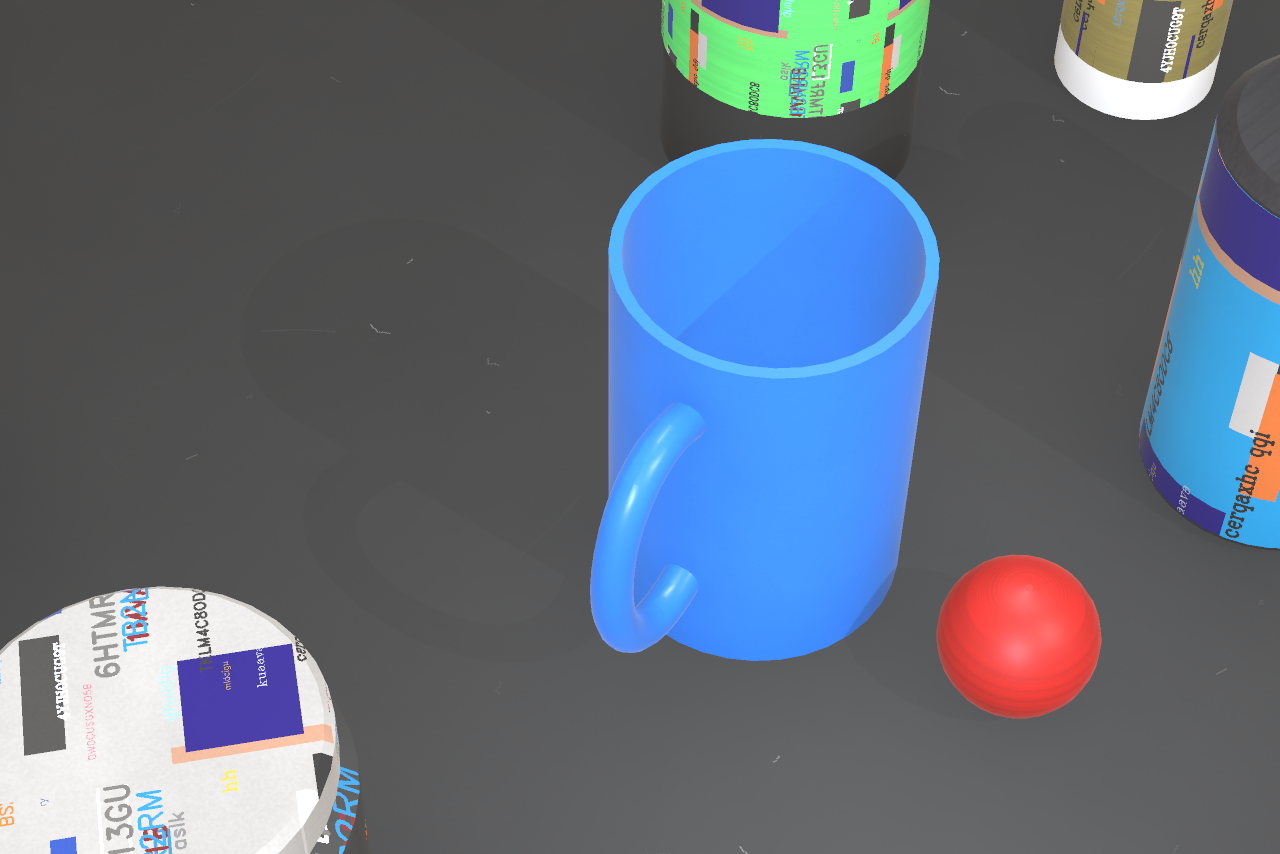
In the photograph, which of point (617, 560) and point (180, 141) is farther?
point (180, 141)

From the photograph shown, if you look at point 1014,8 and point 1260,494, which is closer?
point 1260,494

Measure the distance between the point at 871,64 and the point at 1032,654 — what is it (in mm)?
185

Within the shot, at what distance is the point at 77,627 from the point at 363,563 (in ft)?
0.52

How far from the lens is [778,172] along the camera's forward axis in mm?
609

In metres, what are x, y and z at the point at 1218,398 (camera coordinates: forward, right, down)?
(0.628, 0.143, -0.007)

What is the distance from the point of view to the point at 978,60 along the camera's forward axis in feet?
2.57

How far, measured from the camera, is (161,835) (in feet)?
1.55

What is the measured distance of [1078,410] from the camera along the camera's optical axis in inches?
27.32

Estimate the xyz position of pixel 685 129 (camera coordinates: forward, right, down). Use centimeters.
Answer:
(73.4, 1.3, -8.6)

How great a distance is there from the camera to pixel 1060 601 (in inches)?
23.84

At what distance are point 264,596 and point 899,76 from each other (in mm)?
230

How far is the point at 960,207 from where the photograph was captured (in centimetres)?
74.4

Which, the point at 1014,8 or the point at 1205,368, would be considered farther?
the point at 1014,8

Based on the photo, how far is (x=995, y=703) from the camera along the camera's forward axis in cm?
61.0

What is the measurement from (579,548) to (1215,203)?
0.605 feet

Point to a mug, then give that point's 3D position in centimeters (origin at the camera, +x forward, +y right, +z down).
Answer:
(753,444), at (57.5, 2.6, 0.4)

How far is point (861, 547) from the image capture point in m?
0.62
